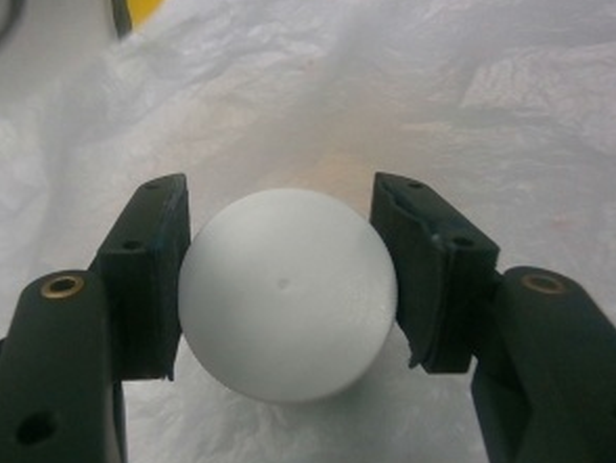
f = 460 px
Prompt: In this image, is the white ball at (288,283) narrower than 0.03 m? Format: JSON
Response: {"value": false}

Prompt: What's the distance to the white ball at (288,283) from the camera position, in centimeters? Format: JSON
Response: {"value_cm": 9.5}

